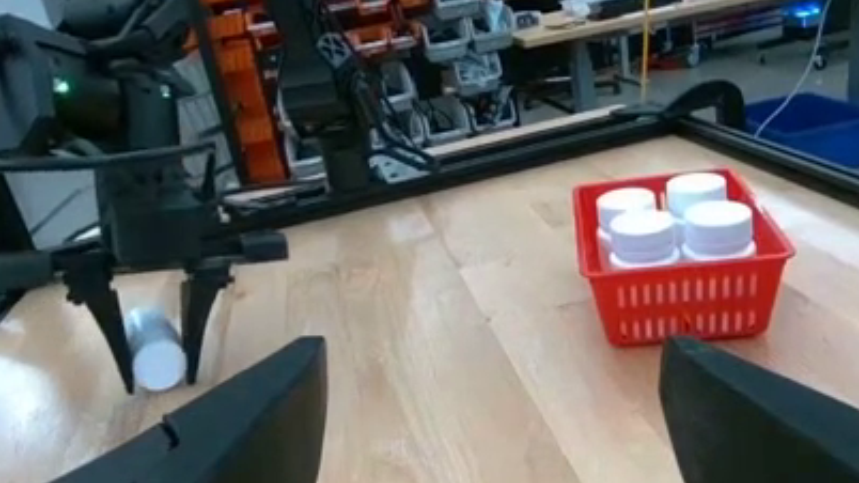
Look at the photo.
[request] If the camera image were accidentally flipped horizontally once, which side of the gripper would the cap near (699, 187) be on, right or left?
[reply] left
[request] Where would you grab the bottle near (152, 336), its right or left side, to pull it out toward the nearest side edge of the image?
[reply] left
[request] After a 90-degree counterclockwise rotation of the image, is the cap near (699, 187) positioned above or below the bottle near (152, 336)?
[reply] above
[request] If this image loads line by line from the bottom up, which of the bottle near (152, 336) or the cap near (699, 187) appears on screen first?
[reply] the bottle
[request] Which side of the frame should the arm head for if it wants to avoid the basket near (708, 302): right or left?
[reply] left
